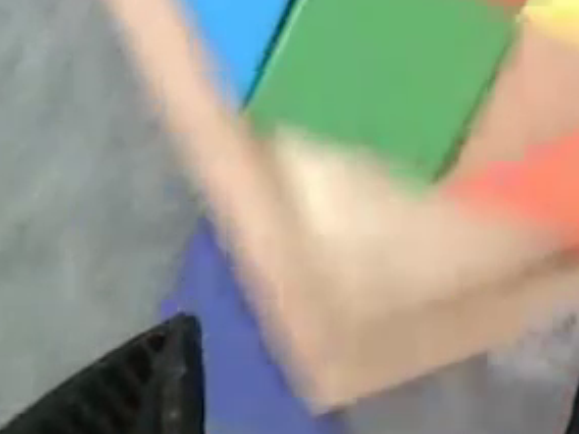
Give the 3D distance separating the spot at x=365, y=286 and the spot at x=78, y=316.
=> 5.7 cm
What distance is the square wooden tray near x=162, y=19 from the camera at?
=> 15.6 cm
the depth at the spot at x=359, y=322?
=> 18.8 cm
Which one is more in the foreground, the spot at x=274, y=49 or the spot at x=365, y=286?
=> the spot at x=274, y=49
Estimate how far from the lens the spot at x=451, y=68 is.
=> 16.4 cm
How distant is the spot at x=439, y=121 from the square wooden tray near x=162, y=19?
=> 5.3 cm
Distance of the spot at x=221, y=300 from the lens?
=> 17.6 cm
